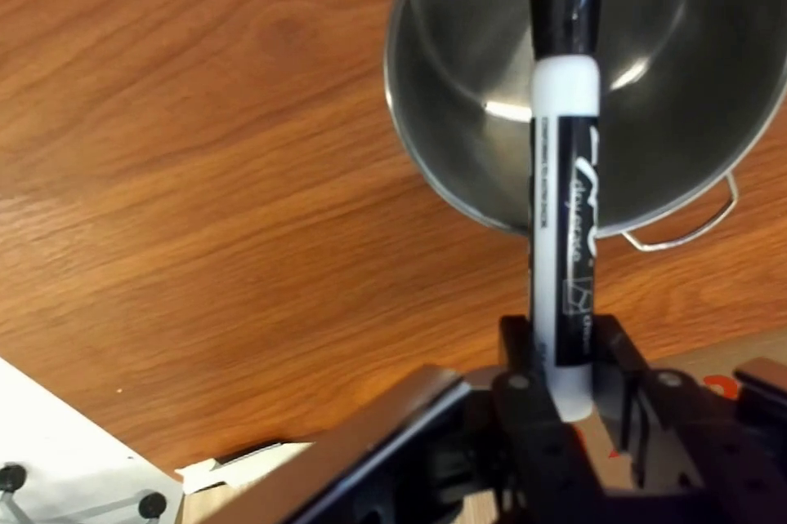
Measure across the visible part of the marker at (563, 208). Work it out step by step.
Real size ≈ 1.6 cm
Endpoints: (532, 208), (597, 208)
Apparent size = 597 - 532 = 65 px
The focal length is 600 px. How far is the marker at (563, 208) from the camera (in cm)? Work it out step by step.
Distance from the camera = focal length × real size / apparent size = 600 × 1.6 / 65 = 14.8 cm
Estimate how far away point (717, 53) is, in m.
0.170
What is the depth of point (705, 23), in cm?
17.3
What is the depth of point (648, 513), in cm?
9.2
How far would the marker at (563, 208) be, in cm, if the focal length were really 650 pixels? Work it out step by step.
Distance from the camera = focal length × real size / apparent size = 650 × 1.6 / 65 = 16.0 cm
